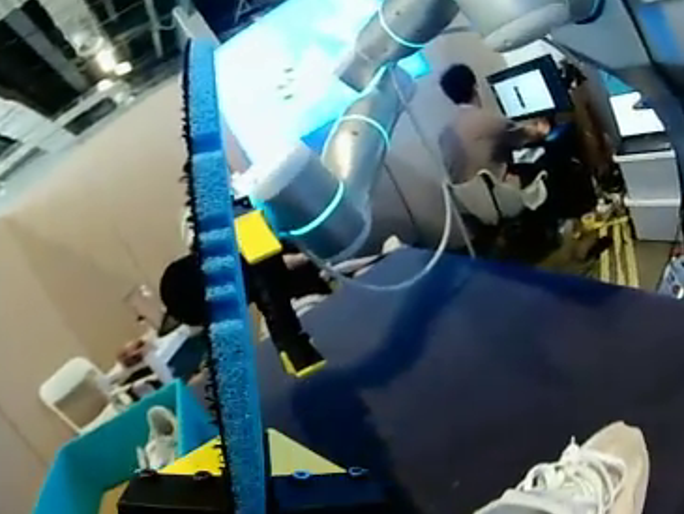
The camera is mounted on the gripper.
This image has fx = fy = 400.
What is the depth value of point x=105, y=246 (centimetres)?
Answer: 215.2
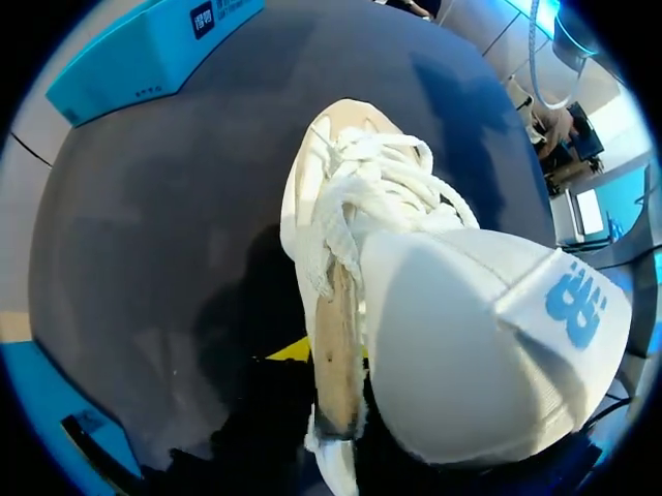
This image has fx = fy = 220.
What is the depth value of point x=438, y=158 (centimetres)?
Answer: 20.2
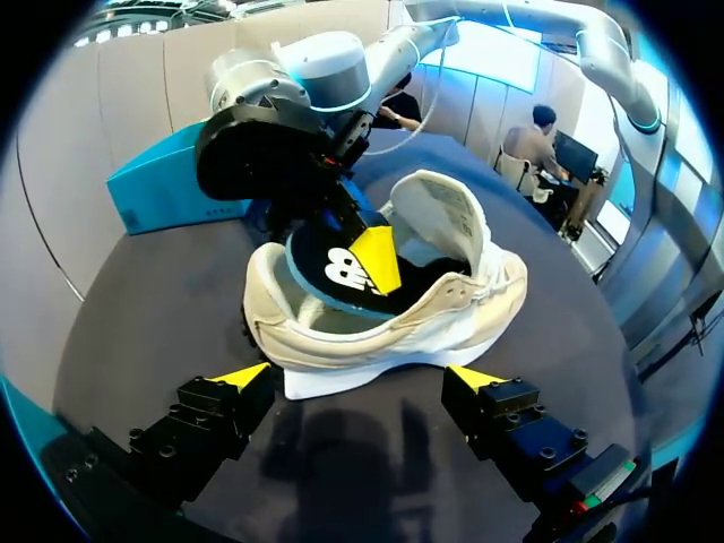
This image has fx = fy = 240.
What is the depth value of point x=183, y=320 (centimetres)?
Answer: 21.9
